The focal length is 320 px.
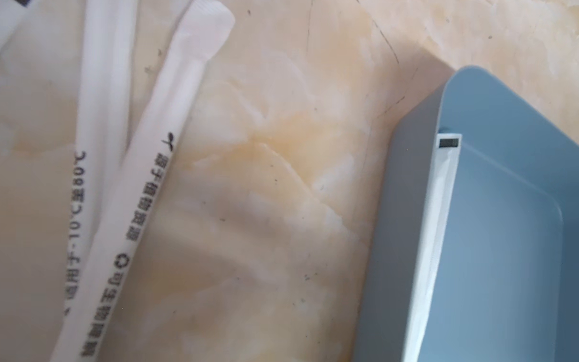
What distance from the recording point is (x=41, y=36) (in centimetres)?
11.5

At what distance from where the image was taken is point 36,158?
0.110m

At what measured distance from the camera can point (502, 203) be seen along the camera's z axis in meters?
0.181

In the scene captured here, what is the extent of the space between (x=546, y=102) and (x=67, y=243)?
0.958 feet

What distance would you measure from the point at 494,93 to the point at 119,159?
15.4 cm

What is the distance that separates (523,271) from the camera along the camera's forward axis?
181mm

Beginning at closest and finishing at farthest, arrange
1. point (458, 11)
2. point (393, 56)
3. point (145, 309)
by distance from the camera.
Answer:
point (145, 309) → point (393, 56) → point (458, 11)

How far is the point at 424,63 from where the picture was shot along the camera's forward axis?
17.3 centimetres

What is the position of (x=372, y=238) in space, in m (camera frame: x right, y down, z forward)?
(0.040, 0.025, 0.146)

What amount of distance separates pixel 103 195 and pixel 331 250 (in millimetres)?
82

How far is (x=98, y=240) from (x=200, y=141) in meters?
0.043

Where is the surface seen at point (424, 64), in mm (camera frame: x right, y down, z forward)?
(76, -61, 173)

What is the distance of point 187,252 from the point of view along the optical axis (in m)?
0.119

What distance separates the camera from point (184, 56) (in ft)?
0.411

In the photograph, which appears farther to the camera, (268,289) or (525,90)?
(525,90)

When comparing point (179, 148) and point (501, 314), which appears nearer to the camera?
point (179, 148)

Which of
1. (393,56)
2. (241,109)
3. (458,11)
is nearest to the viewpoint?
(241,109)

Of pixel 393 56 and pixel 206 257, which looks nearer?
pixel 206 257

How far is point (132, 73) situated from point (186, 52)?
0.060ft

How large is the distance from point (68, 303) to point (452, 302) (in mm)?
159

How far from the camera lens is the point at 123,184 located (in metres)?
0.113

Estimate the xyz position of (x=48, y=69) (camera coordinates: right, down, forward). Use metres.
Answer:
(-0.069, -0.030, 0.115)

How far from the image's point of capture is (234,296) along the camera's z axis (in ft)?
0.400
